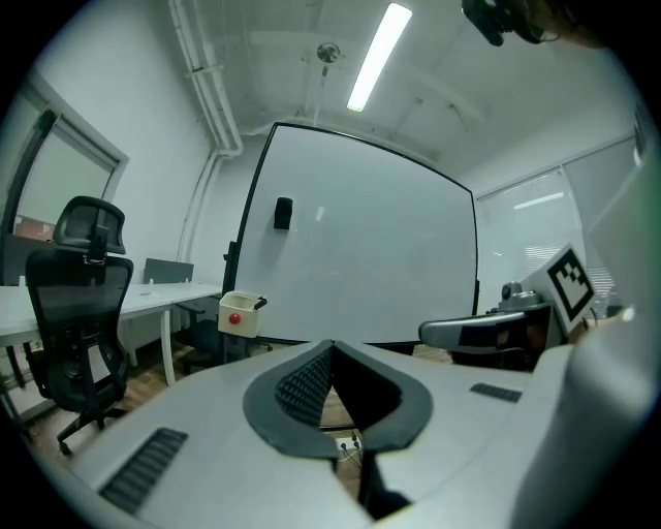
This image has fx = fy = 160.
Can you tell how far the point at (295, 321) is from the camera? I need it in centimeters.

51.1 centimeters.

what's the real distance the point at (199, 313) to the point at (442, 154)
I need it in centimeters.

423.0 centimeters.

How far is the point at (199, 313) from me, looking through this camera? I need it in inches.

35.0 inches.

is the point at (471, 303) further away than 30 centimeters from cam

Yes.

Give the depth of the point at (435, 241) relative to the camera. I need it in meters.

0.647 meters.

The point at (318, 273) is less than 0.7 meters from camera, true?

Yes.

